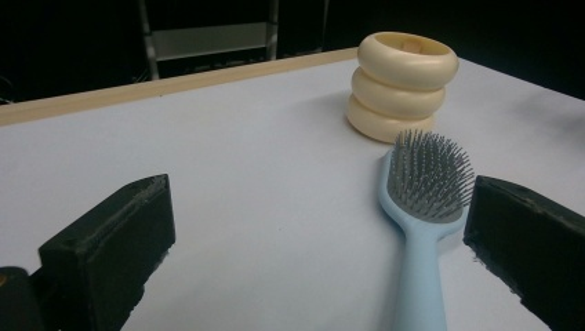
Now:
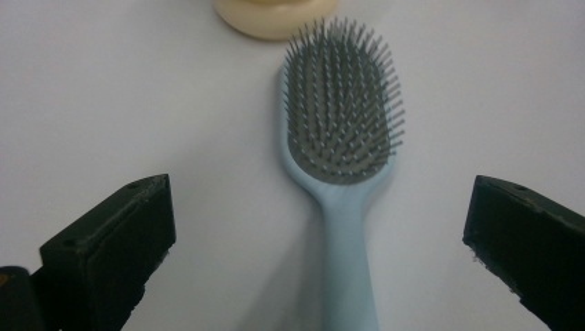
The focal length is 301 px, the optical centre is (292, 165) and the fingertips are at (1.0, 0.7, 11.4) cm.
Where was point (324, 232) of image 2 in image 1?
[404, 253]
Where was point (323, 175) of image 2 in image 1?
[410, 211]
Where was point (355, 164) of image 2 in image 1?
[434, 209]
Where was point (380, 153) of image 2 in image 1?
[454, 208]
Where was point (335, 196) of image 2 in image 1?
[417, 225]
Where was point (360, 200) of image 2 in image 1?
[436, 235]
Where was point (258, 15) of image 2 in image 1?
[375, 122]
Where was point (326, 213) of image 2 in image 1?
[408, 237]
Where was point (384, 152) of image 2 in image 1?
[458, 209]
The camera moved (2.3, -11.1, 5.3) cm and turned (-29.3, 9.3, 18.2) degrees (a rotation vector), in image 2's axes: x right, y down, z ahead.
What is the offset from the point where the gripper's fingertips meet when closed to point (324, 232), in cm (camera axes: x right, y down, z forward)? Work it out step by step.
Match in image 1: (404, 253)
Lens distortion: small
Corrected for the turn = (404, 253) rotated by (29.3, -9.3, -18.2) degrees = (348, 67)
Shift in y = 67 − 232 = -165 px
Pixels from centre = 67 − 165 = -98 px
Depth = (focal length × move down − pixels from centre × move ahead) ÷ shift = (301 × (-11.1) − (-98) × 5.3) ÷ (-165) = (-3341.1 − (-519.4)) ÷ (-165) = -2821.7 ÷ (-165) = 17.1 cm
Right of the camera = (x − centre x) × depth ÷ focal length = (324 − 292) × 17.1 ÷ 301 = 1.8 cm
Down from the camera = (y − centre y) × depth ÷ focal length = (232 − 165) × 17.1 ÷ 301 = 3.8 cm
From the fingertips = (right, down, depth) − fingertips = (1.8, 3.8, 17.1) − (1.0, 0.7, 11.4) = (0.8, 3.1, 5.7) cm
Is that point where the fingertips would close? no
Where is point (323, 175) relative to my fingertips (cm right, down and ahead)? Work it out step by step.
Match in image 1: (410, 211)
Lens distortion: small
Corrected for the turn = (410, 211) rotated by (29.3, -9.3, -18.2) degrees = (347, 22)
Shift in y = 22 − 175 = -153 px
Pixels from centre = 22 − 165 = -143 px
Depth = (focal length × move down − pixels from centre × move ahead) ÷ shift = (301 × (-11.1) − (-143) × 5.3) ÷ (-153) = (-3341.1 − (-757.9)) ÷ (-153) = -2583.2 ÷ (-153) = 16.9 cm
Right of the camera = (x − centre x) × depth ÷ focal length = (323 − 292) × 16.9 ÷ 301 = 1.7 cm
Down from the camera = (y − centre y) × depth ÷ focal length = (175 − 165) × 16.9 ÷ 301 = 0.6 cm
From the fingertips = (right, down, depth) − fingertips = (1.7, 0.6, 16.9) − (1.0, 0.7, 11.4) = (0.7, -0.1, 5.5) cm
Is that point where the fingertips would close? no
